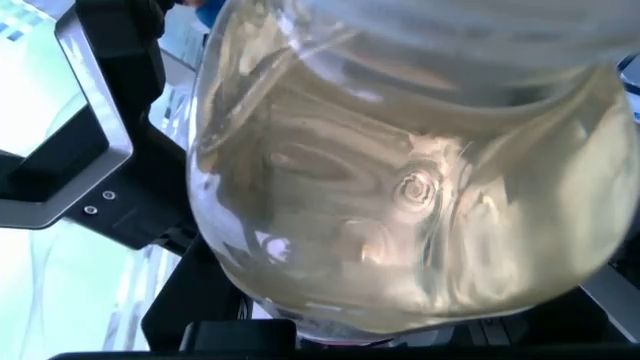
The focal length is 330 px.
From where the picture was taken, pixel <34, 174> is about 19.0 cm away.
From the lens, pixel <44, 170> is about 19.0 cm away.
